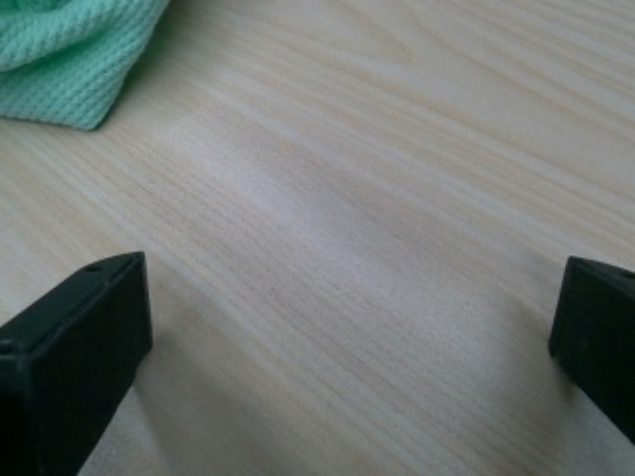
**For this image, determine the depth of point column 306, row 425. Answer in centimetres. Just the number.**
9.1

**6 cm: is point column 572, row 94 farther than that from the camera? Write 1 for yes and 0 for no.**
1

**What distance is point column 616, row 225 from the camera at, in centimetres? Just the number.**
11.5

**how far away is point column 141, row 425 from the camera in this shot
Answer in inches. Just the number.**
3.5

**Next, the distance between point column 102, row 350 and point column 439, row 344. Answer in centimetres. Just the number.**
7.0

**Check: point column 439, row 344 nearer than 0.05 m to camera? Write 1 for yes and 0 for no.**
0

